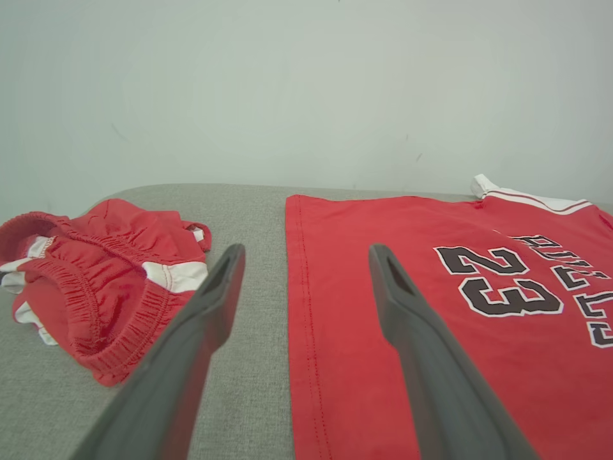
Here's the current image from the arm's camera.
### Work out how far point (571, 128) is from point (68, 276). In millimeters, please. A rough figure will do.
786 mm

### Work out how far point (92, 99) is from point (566, 94). In millimeters, please. A rough figure will do.
842 mm

### point (403, 322) or point (566, 94) nearer to camera
point (403, 322)

